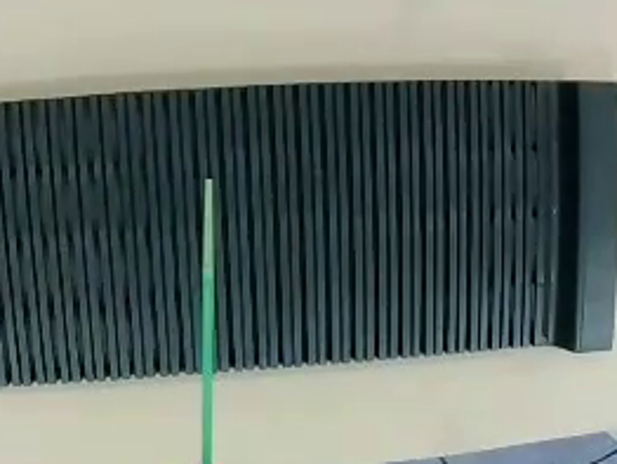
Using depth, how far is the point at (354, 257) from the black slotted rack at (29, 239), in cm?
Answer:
20.3
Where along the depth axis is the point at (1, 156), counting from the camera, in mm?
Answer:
482
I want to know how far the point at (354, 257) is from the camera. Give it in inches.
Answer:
21.0
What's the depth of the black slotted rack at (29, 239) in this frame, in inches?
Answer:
19.3
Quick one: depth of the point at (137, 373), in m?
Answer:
0.517
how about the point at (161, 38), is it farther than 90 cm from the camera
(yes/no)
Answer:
No
